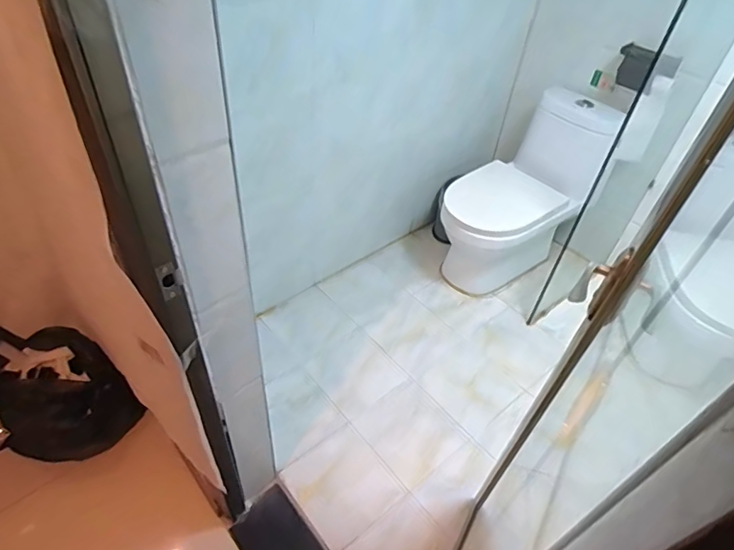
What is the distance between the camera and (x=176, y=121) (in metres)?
0.622

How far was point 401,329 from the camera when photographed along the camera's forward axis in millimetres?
2104

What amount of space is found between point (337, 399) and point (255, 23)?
128.4 cm

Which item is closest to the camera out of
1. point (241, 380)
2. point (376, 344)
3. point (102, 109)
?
point (102, 109)

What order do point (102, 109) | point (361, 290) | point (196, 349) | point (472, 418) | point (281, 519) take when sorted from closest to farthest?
point (102, 109), point (196, 349), point (281, 519), point (472, 418), point (361, 290)

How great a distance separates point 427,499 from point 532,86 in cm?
185.6

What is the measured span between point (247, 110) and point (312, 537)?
4.412ft

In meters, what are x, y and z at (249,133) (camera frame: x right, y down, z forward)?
(-0.381, -0.458, 1.544)

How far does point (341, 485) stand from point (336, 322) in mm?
648

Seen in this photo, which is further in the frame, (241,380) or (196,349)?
(241,380)

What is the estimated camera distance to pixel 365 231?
85.33 inches

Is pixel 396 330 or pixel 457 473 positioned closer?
pixel 457 473

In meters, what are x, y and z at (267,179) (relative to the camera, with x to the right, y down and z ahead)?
(-0.361, -0.344, 1.724)

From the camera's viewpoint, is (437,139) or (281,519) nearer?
(281,519)

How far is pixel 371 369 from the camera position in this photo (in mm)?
1913

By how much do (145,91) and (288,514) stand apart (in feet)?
4.543

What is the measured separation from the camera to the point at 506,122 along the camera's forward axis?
2451mm

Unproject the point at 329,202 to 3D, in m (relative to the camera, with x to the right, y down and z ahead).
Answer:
(-0.157, -0.296, 1.970)

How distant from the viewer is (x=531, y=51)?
2219mm

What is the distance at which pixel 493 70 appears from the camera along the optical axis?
2.152 metres

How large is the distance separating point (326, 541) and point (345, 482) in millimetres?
191

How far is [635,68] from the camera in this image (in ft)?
6.159

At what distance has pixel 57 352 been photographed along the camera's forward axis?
151.0 centimetres
